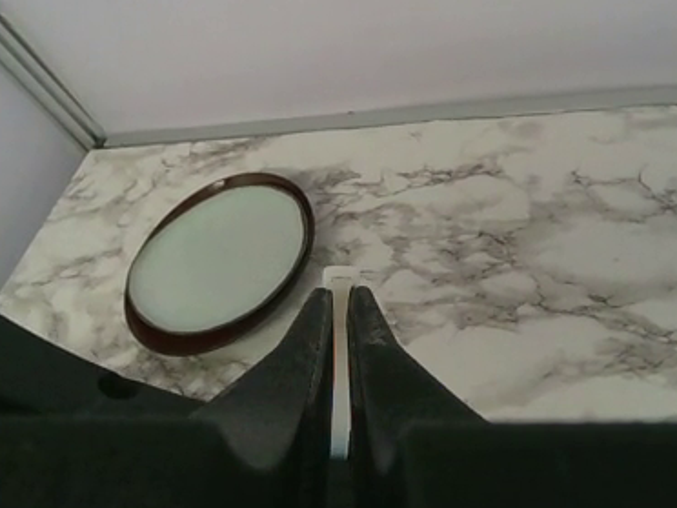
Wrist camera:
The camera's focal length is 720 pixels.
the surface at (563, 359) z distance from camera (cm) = 49.5
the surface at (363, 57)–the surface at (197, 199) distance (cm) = 22.1
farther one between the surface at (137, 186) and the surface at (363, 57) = surface at (137, 186)
